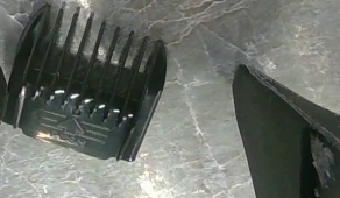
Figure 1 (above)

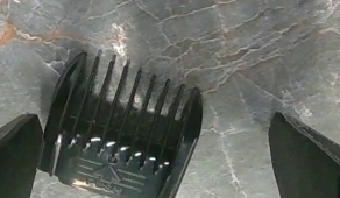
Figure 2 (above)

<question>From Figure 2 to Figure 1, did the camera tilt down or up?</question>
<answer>Down</answer>
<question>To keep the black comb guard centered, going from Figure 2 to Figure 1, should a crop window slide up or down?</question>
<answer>Up</answer>
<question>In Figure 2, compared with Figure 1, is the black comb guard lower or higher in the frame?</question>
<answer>Lower</answer>
